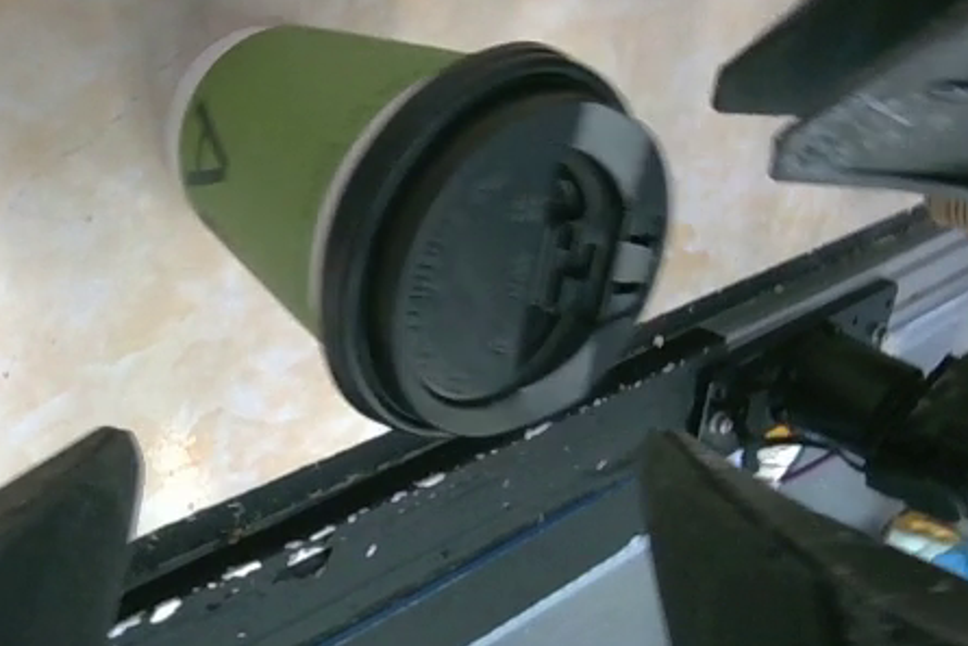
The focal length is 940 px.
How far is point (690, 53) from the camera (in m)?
0.40
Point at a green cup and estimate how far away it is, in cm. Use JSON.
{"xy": [425, 181], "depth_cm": 18.1}
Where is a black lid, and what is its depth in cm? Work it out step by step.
Location: (494, 242)
Edge pixels: (434, 431), (559, 55)
Size in pixels = √((559 - 434)² + (431 - 55)²) = 396 px
Real size ≈ 8.3 cm
Distance = focal length × real size / size in pixels = 940 × 8.3 / 396 = 19.7 cm
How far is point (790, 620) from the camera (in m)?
0.09
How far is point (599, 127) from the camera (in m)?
0.20
